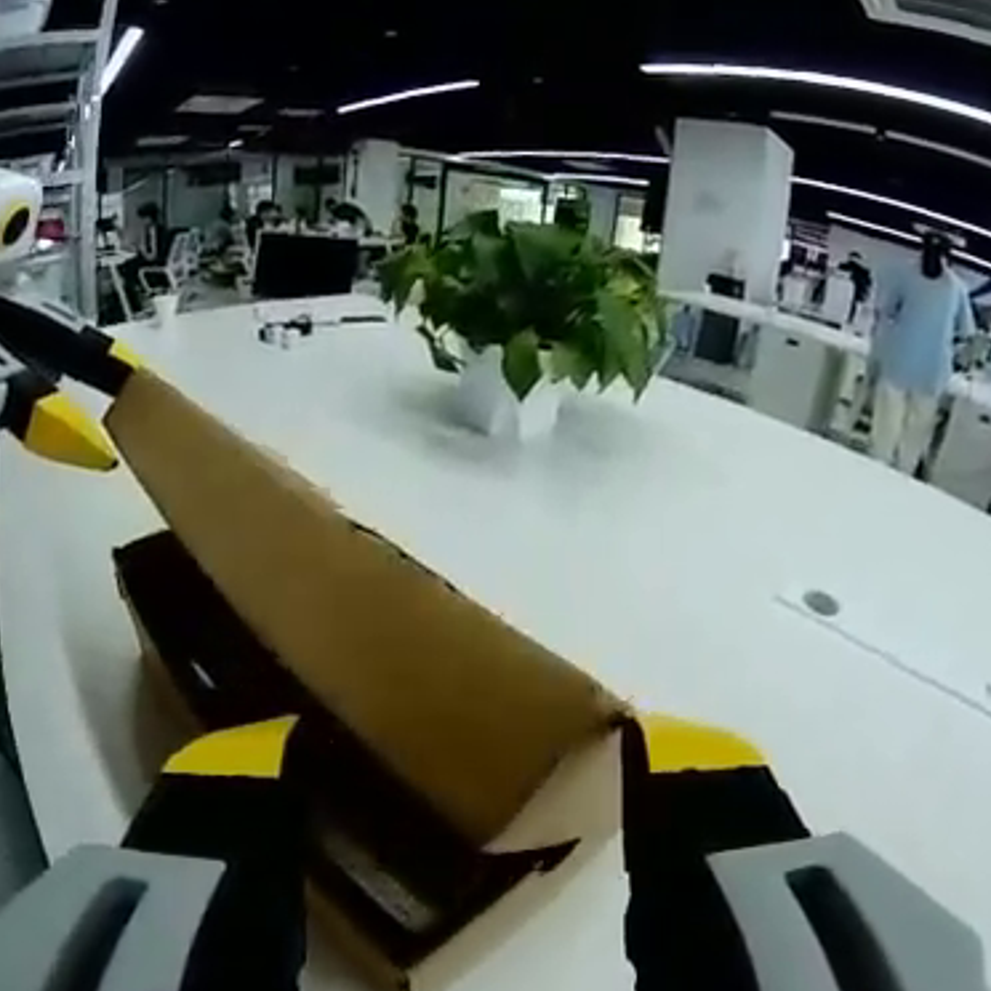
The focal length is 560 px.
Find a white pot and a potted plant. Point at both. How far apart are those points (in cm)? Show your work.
White pot: at (491, 408), depth ~ 73.2 cm
Potted plant: at (539, 313), depth ~ 62.8 cm
Offset across the image ~ 11.3 cm
Depth offset = 73.2 - 62.8 = 10.4 cm
Straight-line distance = sqrt(offset across the image**2 + depth offset**2) = sqrt(11.3**2 + 10.4**2) = 15.4 cm
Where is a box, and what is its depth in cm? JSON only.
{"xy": [462, 760], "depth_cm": 9.6}
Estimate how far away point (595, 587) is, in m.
0.461
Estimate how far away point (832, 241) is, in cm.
508.0
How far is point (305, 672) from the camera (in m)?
0.120
